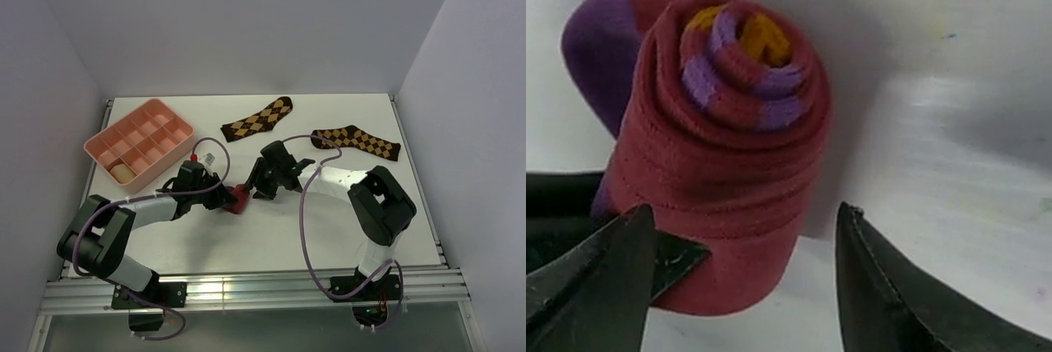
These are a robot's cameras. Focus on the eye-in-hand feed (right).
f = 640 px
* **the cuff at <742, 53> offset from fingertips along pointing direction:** 3.4 cm
